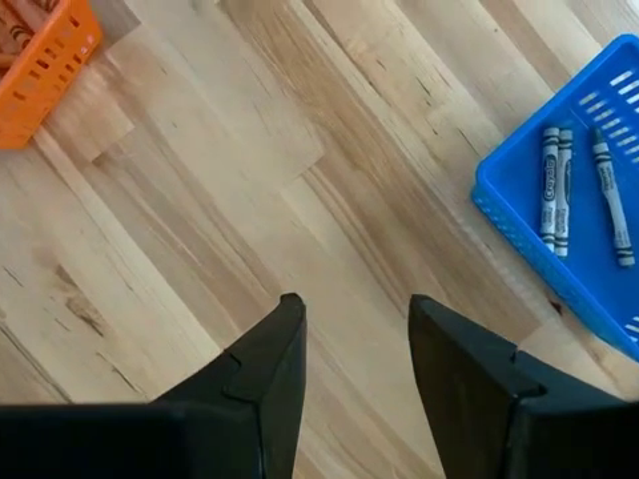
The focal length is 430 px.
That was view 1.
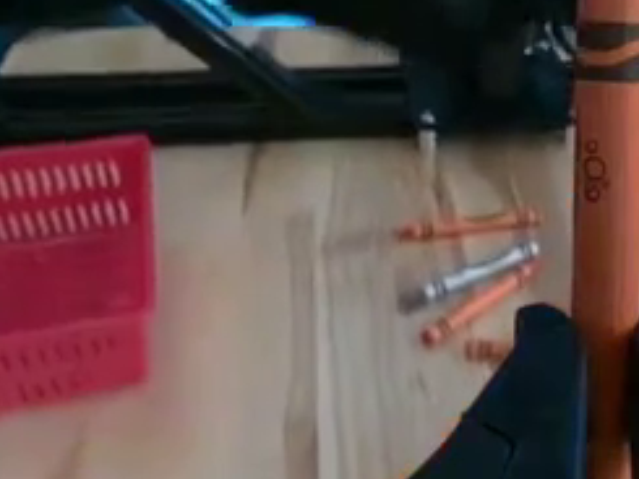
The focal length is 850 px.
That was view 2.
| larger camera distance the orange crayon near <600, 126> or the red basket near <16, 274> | The red basket. |
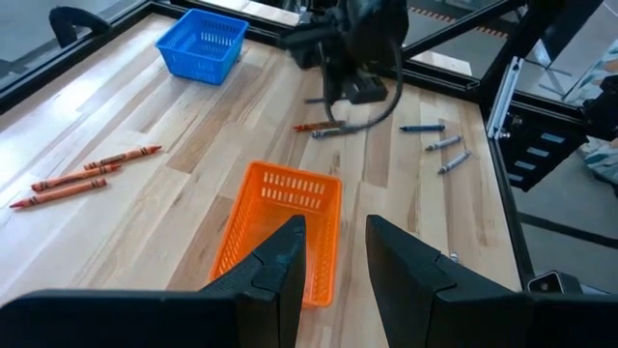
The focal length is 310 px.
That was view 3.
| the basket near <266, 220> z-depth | 0.386 m. |
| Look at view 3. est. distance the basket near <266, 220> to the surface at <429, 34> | 0.470 m. |
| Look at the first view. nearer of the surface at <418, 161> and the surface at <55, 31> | The surface at <55, 31>. |
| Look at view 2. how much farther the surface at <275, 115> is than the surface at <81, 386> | 0.174 m. |
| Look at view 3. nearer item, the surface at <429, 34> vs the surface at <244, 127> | The surface at <244, 127>. |
